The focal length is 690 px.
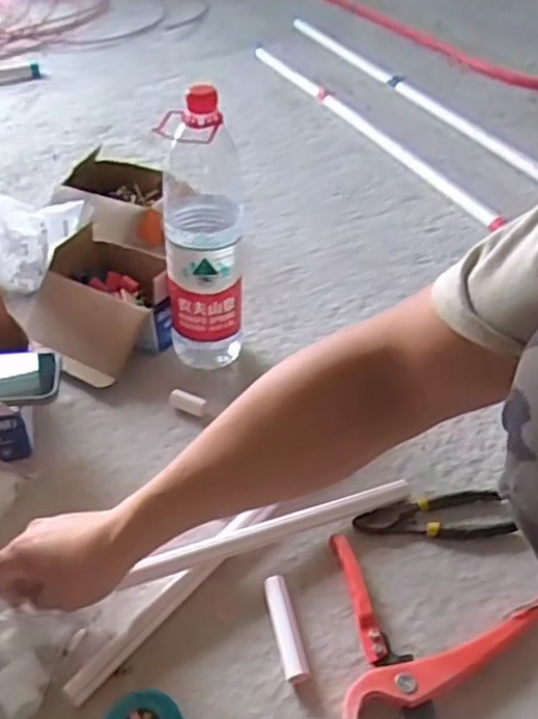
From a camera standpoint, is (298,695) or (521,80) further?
(521,80)

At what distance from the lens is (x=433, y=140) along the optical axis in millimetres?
1384

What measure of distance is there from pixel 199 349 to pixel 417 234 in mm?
454

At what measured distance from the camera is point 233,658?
1.885ft

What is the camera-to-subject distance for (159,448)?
74.7 cm

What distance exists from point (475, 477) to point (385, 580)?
169 millimetres

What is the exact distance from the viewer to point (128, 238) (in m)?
1.05

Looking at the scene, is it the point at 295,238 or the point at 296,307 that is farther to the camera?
the point at 295,238

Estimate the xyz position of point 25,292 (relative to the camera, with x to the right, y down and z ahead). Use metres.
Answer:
(-0.344, -0.094, 0.964)

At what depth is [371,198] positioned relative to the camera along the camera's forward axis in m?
1.22

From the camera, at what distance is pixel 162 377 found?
31.82 inches

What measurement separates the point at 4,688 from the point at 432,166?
112.1cm

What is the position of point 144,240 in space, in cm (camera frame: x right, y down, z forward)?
(-19.3, -18.2, 107.5)

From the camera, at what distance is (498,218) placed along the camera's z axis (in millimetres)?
1139

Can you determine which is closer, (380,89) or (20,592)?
(20,592)

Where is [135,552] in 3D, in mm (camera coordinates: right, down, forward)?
(-98, 141, 489)

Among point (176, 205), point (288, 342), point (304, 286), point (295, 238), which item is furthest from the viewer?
point (295, 238)

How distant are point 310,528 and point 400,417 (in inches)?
10.16

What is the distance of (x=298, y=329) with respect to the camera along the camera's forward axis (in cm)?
93.1

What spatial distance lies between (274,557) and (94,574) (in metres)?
0.20

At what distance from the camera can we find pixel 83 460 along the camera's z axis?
2.436 feet

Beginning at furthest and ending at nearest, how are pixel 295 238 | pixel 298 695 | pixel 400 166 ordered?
pixel 400 166 > pixel 295 238 > pixel 298 695

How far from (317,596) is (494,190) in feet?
2.87
